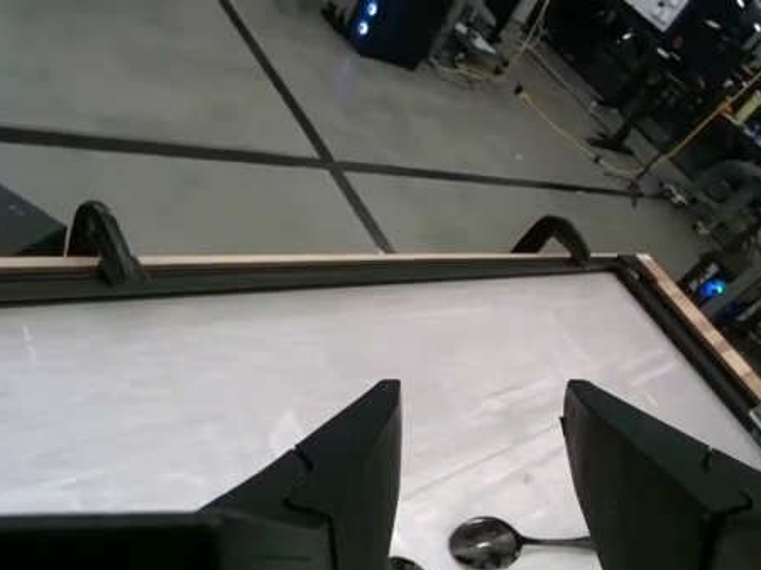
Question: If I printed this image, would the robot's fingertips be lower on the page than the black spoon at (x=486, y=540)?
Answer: No.

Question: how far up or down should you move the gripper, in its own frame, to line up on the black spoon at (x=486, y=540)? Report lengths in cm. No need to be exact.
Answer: It's 24 cm down in the gripper's frame.

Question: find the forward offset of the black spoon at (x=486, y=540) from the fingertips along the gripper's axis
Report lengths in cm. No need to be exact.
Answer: Approx. 22 cm.

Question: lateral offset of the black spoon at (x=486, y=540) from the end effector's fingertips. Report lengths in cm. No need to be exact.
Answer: Approximately 3 cm right.

